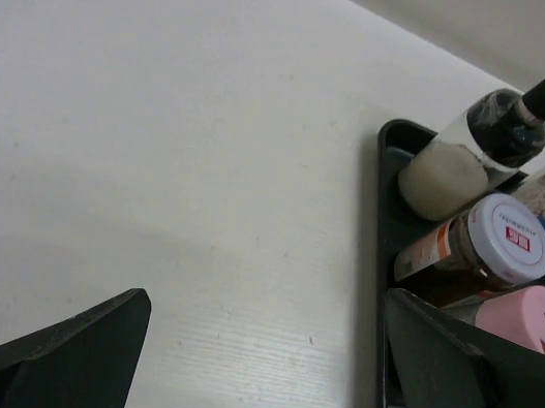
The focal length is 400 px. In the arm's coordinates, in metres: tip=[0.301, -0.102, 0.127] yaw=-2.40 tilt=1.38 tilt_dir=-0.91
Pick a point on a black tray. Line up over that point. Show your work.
Black tray: at (403, 138)
Where the gripper would land: (192, 363)
Offset right in the image ≈ 0.178 m
Offset up in the image ≈ 0.226 m
Image right, in the arm's axes = (cos(yaw), sin(yaw)) = (cos(-2.40), sin(-2.40)) = (-0.737, -0.675)
Image up, in the arm's axes = (-sin(yaw), cos(yaw)) = (0.675, -0.737)
Move = offset right · image right + offset up · image up = 0.178 · (-0.737, -0.675) + 0.226 · (0.675, -0.737) = (0.021, -0.287) m
New position = tip + move = (0.301, -0.102) + (0.021, -0.287) = (0.322, -0.389) m
Length of the move = √(0.021² + (-0.287)²) = 0.288 m
Already lined up (within 0.02 m)? 0.288 ≥ 0.02, so no
